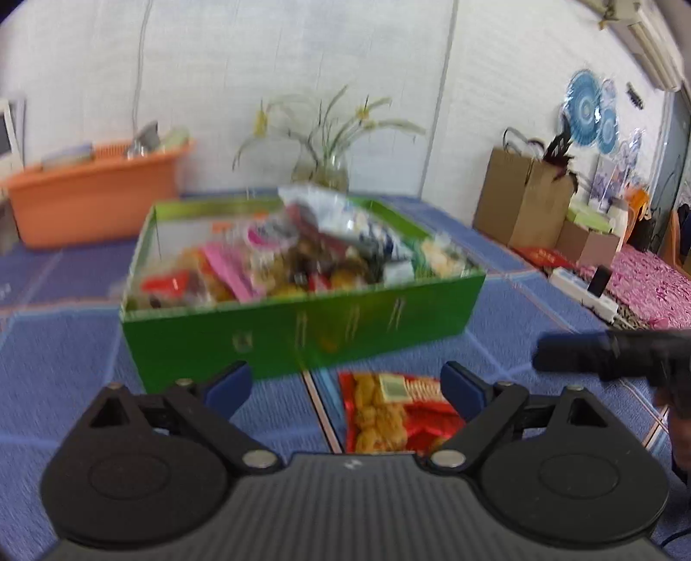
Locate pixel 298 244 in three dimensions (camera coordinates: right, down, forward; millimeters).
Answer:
(-40, -30, 219)

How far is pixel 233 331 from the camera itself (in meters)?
0.17

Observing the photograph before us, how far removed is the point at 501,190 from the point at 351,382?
2.448 feet

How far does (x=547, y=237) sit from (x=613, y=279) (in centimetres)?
29.0

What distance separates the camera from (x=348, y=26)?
490 mm

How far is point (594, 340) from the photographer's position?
0.414ft

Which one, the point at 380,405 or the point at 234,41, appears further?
the point at 234,41

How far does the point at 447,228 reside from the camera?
0.57 metres

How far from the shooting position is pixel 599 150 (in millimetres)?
939

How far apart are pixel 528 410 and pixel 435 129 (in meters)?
0.74

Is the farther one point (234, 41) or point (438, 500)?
point (234, 41)

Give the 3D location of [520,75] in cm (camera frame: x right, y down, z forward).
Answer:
(45.7, -59.0, 66.6)

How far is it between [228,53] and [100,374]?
0.57 meters

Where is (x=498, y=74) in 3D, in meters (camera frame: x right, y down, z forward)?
(0.371, -0.557, 0.647)

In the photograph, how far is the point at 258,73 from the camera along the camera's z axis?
489 mm

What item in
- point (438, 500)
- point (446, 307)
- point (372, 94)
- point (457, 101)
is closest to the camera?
point (438, 500)

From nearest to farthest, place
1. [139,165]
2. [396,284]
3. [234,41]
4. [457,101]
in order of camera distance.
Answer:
[396,284]
[139,165]
[234,41]
[457,101]

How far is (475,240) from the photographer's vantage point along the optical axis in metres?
0.54

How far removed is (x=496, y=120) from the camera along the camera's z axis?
723 mm

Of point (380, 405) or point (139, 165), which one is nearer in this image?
point (380, 405)

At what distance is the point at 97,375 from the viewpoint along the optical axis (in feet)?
0.56

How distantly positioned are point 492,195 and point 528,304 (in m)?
0.53

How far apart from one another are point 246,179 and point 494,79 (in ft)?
2.19
